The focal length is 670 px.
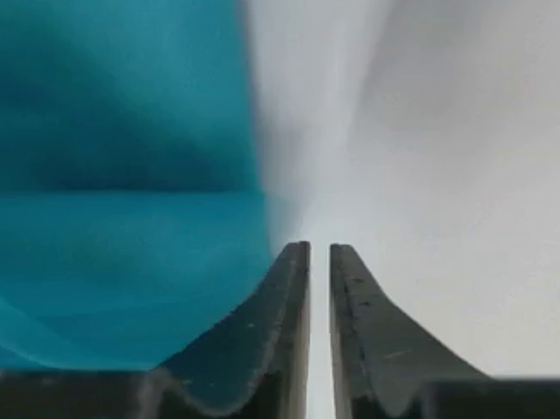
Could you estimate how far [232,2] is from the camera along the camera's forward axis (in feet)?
0.542

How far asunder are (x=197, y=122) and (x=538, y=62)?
89mm

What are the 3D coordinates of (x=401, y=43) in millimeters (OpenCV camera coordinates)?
(31, -41, 163)

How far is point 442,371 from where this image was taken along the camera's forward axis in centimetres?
7.7

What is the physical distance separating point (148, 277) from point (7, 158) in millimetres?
53

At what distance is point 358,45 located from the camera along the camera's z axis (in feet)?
0.546

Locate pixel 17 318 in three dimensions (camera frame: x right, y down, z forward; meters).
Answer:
(-0.072, 0.030, 0.191)

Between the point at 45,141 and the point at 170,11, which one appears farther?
the point at 45,141

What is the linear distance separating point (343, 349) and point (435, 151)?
10.2 cm

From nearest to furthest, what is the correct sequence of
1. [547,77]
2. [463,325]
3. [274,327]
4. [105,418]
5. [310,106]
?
[105,418] → [274,327] → [547,77] → [310,106] → [463,325]

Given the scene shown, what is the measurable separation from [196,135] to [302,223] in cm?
4.1

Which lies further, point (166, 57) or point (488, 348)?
point (488, 348)

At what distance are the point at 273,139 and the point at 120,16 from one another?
0.052 metres

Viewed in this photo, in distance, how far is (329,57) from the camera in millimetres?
171

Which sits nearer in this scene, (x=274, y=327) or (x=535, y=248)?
(x=274, y=327)

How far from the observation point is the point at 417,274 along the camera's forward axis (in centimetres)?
19.9

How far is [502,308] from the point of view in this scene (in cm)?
19.7

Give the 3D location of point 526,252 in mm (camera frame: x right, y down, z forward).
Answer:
(69, 12, 184)

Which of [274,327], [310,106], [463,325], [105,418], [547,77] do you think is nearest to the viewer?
[105,418]

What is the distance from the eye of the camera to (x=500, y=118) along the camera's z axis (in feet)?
0.545

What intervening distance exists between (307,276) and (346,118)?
0.235ft

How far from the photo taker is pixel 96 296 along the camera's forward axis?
0.192 m

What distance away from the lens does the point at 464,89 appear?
165mm
